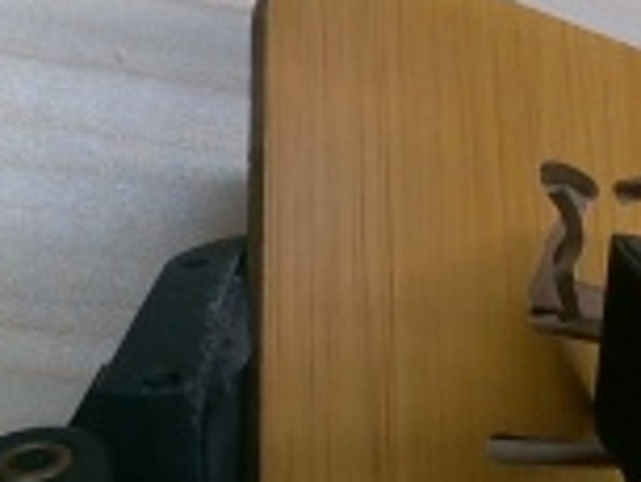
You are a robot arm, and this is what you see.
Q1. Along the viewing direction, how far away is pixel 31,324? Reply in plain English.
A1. Looking through the camera, pixel 31,324 is about 12.3cm away.

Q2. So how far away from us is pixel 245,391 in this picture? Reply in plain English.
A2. Seen from the camera, pixel 245,391 lies at a depth of 8.6cm.

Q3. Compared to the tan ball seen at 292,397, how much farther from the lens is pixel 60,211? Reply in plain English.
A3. I can't see the tan ball here.

